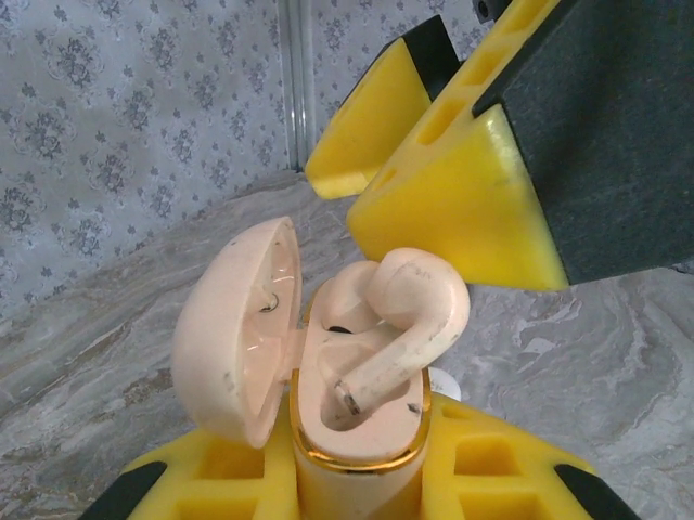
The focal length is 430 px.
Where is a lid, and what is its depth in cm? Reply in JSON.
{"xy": [234, 356], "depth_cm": 5.9}
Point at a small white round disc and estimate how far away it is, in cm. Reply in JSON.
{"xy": [445, 384], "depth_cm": 36.6}
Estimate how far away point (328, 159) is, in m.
0.164
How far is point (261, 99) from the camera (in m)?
0.733
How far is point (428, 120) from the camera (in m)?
0.081
